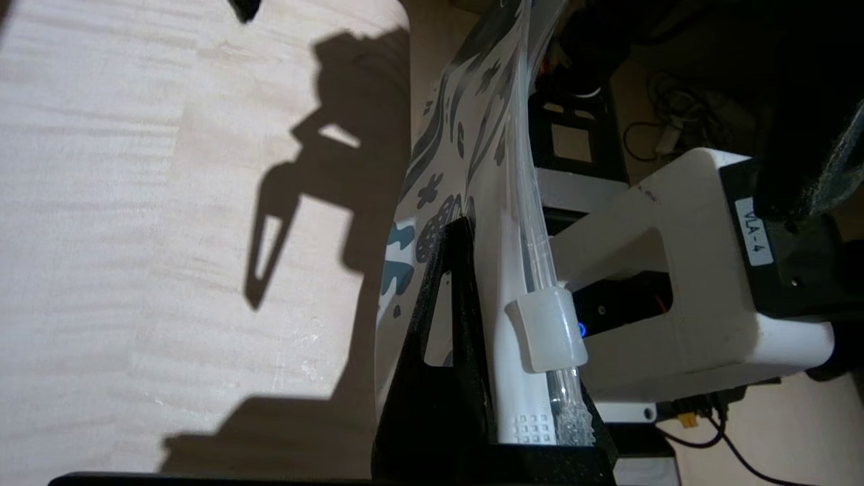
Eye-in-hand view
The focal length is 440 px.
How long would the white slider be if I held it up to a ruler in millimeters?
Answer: 12
